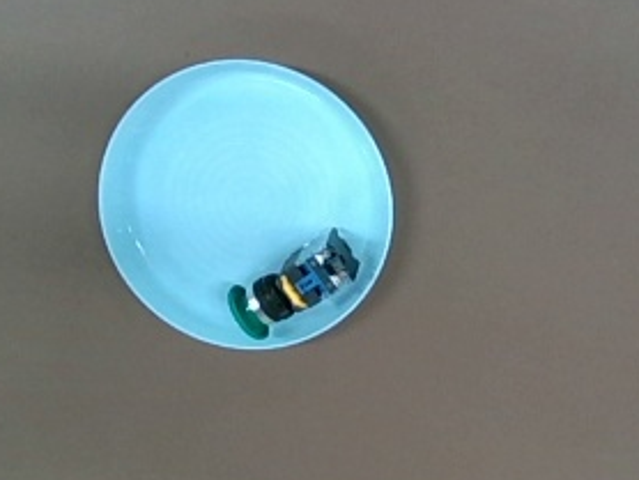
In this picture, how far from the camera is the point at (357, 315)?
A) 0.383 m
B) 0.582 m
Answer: B
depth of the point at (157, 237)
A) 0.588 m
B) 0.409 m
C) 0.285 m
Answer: A
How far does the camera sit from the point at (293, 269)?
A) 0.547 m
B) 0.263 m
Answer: A
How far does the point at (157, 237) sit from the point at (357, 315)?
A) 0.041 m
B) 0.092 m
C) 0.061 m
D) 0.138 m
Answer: D
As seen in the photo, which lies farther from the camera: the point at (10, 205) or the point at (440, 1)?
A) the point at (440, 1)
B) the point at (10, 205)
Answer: B
